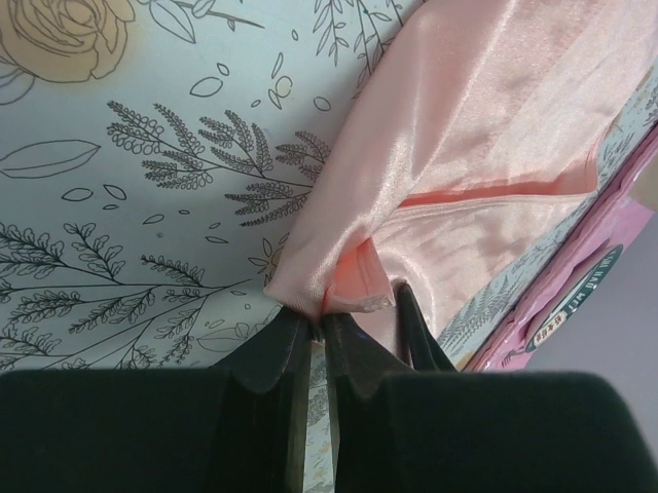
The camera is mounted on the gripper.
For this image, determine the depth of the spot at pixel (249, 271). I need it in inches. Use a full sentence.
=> The camera sees the spot at pixel (249, 271) at a depth of 6.1 in.
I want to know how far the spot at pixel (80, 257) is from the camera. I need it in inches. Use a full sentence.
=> The estimated depth of the spot at pixel (80, 257) from the camera is 4.3 in.
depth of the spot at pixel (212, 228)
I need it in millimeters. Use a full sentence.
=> The camera is separated from the spot at pixel (212, 228) by 131 mm.
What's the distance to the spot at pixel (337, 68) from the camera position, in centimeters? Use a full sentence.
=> Looking through the camera, the spot at pixel (337, 68) is about 12.4 cm away.
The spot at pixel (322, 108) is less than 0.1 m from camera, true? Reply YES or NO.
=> NO.
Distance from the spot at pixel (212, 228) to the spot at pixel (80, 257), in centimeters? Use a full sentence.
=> The real-world distance between the spot at pixel (80, 257) and the spot at pixel (212, 228) is approximately 3.9 cm.
